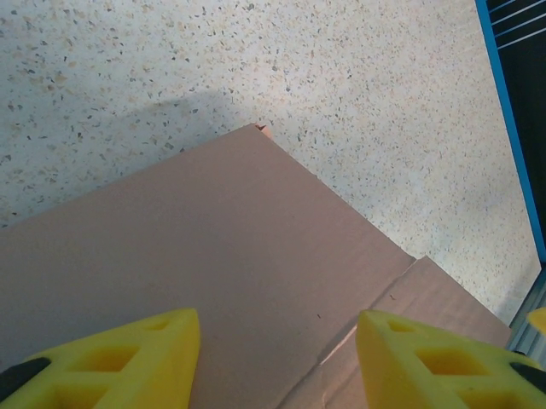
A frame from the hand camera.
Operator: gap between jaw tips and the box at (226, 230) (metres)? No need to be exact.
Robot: 0.05
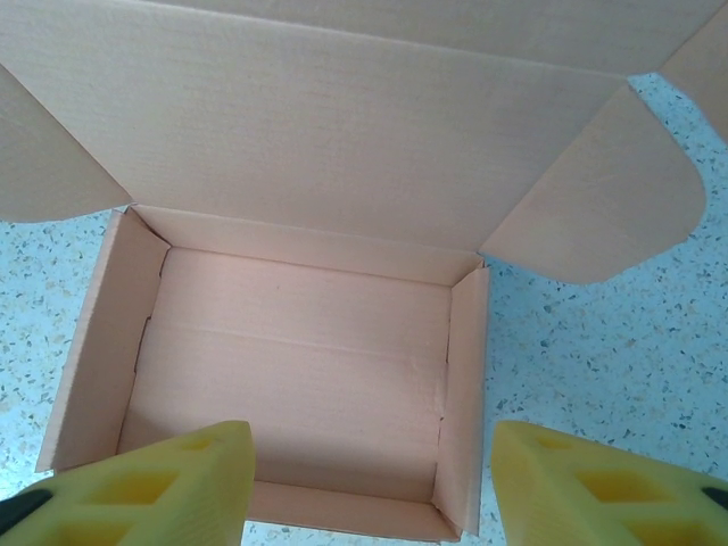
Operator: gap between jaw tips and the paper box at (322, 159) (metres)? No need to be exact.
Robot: 0.08
